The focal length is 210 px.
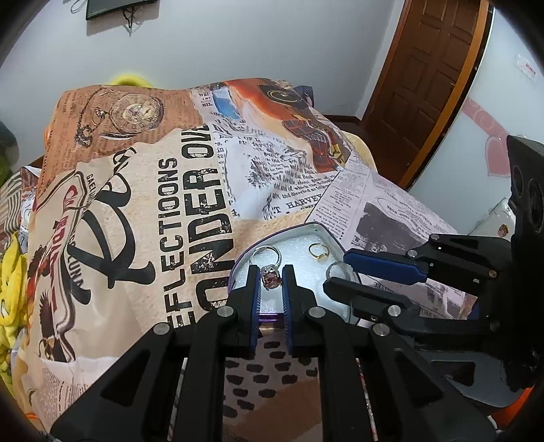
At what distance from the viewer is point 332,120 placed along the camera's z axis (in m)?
1.829

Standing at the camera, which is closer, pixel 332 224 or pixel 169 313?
pixel 169 313

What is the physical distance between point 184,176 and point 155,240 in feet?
0.263

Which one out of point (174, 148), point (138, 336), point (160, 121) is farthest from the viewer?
point (160, 121)

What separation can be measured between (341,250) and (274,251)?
58 millimetres

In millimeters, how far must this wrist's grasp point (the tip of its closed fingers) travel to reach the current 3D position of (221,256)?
60

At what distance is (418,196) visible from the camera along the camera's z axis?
1055 millimetres

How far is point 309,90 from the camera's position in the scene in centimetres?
118.8

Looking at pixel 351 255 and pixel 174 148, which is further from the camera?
pixel 174 148

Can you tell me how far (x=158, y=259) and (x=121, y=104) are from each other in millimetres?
401

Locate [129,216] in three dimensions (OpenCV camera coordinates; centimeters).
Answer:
(-14.0, -0.2, 17.1)

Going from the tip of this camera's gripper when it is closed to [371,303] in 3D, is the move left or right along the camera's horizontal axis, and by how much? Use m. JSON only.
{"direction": "right", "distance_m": 0.053}

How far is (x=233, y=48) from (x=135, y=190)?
1.249 m

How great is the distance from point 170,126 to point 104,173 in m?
0.170

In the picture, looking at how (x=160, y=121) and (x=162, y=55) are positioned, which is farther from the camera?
(x=162, y=55)

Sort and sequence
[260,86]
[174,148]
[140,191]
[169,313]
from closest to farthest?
[169,313], [140,191], [174,148], [260,86]

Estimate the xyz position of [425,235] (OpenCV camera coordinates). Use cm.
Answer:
(20.5, 2.2, 22.7)

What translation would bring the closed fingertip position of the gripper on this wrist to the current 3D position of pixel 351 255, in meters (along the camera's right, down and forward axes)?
(0.053, -0.010, 0.001)

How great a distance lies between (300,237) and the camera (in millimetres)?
178

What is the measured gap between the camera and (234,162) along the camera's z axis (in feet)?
0.809

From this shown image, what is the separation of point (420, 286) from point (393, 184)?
0.194 metres

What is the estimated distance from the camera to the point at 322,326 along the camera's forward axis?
7.0 centimetres

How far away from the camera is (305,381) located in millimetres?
118

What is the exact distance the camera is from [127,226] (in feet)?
0.540

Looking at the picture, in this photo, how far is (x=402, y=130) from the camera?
1.486 meters

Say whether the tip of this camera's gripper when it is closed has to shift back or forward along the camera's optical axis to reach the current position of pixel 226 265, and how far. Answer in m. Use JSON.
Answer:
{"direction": "forward", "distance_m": 0.041}

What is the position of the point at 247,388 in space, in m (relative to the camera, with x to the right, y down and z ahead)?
(-0.017, 0.115, 0.106)
